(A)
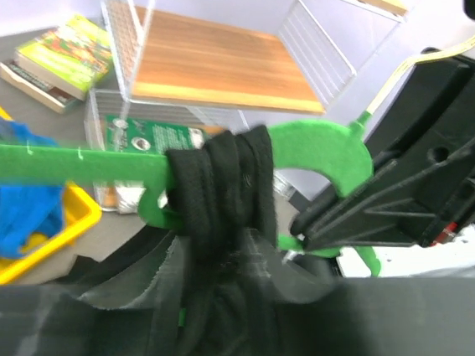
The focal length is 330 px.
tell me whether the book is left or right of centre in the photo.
left

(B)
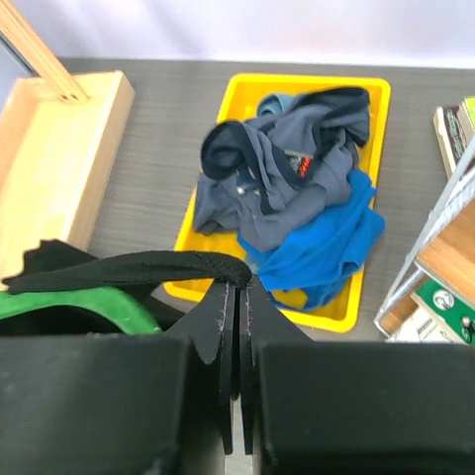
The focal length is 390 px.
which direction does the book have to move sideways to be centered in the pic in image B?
left

